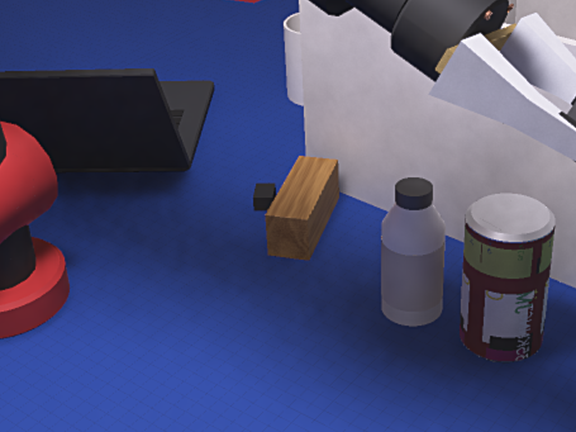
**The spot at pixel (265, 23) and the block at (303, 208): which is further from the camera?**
My answer is the spot at pixel (265, 23).

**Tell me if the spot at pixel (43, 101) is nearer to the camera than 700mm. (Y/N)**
N

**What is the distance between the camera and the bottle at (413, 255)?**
Looks like 804mm.

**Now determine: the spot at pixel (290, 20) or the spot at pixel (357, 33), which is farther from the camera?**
Looks like the spot at pixel (290, 20).

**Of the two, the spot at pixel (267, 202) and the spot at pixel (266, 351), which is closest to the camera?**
It looks like the spot at pixel (266, 351) is nearer.

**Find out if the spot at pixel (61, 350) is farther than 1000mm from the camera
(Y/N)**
N

